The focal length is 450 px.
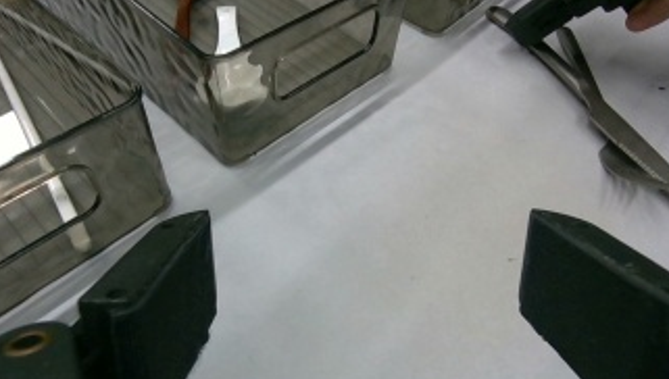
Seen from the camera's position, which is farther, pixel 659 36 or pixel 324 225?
pixel 659 36

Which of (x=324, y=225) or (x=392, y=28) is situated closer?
(x=324, y=225)

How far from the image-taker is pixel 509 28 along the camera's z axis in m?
0.347

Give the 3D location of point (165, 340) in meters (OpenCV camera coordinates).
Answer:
(-0.028, 0.025, 0.074)

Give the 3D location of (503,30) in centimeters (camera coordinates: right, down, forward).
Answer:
(13.8, -13.0, 37.4)

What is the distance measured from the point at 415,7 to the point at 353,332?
259 mm

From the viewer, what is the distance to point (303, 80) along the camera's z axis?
1.026ft

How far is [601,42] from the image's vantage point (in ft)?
1.224

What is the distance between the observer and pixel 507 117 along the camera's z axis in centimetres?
30.9

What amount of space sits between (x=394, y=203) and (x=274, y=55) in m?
0.103

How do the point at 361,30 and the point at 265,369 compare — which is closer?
the point at 265,369

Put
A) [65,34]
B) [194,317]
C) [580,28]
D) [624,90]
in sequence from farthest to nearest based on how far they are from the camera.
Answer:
[580,28] → [624,90] → [65,34] → [194,317]

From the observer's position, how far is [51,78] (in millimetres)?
296

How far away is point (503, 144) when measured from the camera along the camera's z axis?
293 mm

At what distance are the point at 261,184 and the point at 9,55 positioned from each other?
20.6 cm

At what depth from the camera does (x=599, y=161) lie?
29.0cm

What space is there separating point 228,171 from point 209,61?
76 millimetres

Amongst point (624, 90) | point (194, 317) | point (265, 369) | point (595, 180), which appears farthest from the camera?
point (624, 90)

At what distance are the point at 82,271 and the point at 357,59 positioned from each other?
196mm

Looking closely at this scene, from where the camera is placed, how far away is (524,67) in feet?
1.132

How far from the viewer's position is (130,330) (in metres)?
0.064

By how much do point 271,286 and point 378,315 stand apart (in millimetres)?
54

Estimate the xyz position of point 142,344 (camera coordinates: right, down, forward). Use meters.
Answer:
(-0.029, 0.023, 0.066)
